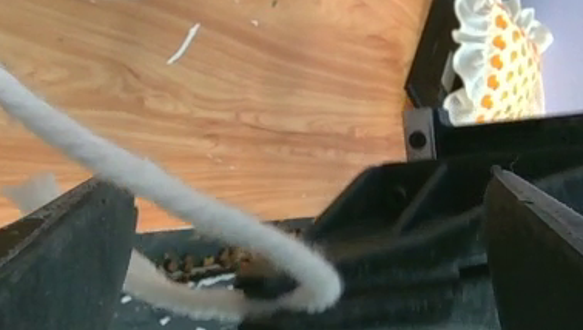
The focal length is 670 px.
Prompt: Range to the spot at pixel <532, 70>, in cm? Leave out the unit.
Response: 75.9

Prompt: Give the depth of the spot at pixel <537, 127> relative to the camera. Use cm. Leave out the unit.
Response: 19.0

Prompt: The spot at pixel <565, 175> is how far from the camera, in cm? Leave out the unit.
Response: 15.8

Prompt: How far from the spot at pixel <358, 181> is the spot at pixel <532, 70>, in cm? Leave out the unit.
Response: 63.2

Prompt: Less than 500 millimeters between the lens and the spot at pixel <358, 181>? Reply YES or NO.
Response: YES

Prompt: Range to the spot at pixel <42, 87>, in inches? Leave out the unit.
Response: 12.1

